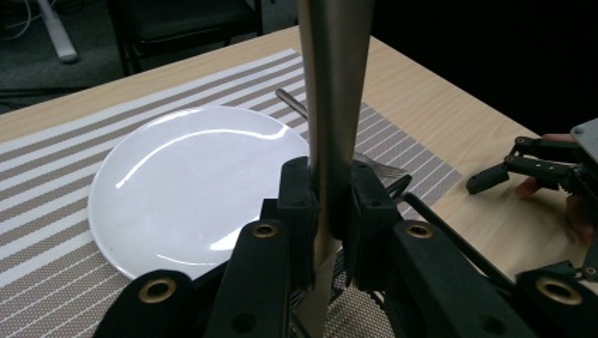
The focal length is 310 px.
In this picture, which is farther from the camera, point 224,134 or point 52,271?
point 224,134

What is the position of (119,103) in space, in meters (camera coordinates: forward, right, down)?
(0.345, -0.204, -0.075)

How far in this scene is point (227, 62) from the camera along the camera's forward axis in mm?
419

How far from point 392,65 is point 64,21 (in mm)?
1853

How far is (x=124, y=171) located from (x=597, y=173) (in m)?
0.394

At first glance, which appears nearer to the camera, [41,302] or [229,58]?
[41,302]

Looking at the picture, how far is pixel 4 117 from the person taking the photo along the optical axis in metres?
0.314

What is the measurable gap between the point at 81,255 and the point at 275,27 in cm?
180.1

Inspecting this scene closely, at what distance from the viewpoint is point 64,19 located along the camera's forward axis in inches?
62.63

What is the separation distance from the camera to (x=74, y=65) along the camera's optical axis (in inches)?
53.69

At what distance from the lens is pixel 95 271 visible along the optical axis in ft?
0.752

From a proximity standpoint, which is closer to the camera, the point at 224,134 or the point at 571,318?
the point at 571,318

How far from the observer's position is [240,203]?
0.276m

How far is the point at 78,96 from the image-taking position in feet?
1.133

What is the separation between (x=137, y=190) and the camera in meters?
0.269

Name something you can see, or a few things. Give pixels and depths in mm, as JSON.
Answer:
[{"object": "white plate", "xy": [191, 175], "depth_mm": 288}]

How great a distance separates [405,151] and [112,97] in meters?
0.343

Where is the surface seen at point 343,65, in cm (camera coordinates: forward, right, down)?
(6.3, 0.9, -2.1)
